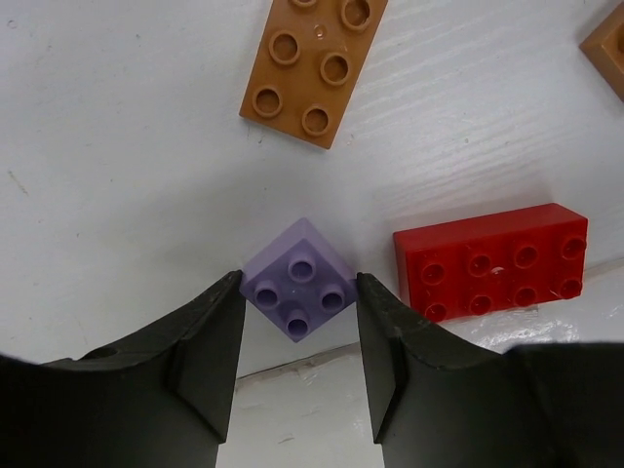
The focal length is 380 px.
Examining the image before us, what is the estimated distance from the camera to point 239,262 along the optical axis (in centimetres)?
15.0

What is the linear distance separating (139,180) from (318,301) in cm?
7.7

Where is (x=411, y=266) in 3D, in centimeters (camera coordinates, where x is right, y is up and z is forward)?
(3.4, -1.0, 13.4)

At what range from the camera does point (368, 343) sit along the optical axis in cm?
11.7

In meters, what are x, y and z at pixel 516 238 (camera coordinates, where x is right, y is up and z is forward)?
(0.070, 0.000, 0.132)

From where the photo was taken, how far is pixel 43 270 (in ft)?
0.487

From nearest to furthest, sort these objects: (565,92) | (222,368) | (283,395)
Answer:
(222,368) → (565,92) → (283,395)

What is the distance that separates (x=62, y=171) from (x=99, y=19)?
0.052 m

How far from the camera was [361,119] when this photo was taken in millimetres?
132

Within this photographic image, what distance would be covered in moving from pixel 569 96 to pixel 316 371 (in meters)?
0.145

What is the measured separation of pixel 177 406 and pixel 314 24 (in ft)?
0.352

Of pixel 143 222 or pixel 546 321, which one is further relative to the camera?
pixel 546 321

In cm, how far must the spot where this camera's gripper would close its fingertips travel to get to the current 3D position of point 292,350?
3.7

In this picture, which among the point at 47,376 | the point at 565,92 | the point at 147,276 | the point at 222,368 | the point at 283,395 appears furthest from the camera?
the point at 283,395

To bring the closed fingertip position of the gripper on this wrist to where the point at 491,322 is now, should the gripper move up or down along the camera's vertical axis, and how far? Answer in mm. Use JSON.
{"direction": "down", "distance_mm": 20}

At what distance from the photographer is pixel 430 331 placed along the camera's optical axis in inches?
3.40

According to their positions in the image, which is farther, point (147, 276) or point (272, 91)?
point (147, 276)

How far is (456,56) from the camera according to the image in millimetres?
125

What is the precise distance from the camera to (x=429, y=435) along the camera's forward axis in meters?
0.062

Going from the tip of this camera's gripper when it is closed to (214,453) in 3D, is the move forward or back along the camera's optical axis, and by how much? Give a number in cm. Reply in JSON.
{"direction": "back", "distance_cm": 4.8}

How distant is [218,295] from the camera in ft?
0.378

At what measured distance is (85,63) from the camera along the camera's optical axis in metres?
0.122

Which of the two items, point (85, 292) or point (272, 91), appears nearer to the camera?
point (272, 91)

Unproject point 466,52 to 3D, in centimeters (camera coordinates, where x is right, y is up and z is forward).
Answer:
(5.0, 6.2, 12.5)

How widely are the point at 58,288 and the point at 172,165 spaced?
0.235 feet

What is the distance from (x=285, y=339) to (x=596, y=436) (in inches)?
5.64

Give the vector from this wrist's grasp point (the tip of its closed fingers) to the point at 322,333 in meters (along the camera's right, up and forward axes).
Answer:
(0.009, -0.024, 0.015)
